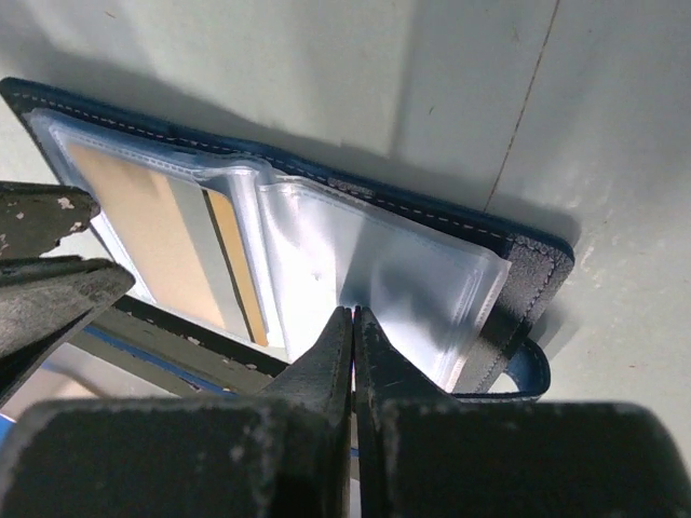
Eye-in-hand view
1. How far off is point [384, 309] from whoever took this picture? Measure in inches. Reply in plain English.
The z-distance from the camera to point [384, 309] is 5.3 inches.
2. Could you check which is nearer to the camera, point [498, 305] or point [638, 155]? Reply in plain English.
The nearer to the camera, of point [498, 305] and point [638, 155], is point [638, 155].
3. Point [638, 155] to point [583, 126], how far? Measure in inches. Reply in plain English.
Measured in 3D, the distance from point [638, 155] to point [583, 126] is 0.4 inches.
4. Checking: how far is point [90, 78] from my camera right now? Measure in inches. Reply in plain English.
Looking through the camera, point [90, 78] is about 5.0 inches away.
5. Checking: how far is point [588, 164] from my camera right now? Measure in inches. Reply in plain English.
The depth of point [588, 164] is 3.3 inches.
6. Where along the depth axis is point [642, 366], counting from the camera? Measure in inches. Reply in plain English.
As far as I can tell, point [642, 366] is 4.7 inches from the camera.
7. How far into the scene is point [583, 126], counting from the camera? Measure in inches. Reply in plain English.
Seen from the camera, point [583, 126] lies at a depth of 3.1 inches.
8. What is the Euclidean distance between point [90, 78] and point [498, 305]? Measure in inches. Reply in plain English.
Measured in 3D, the distance from point [90, 78] to point [498, 305] is 4.8 inches.
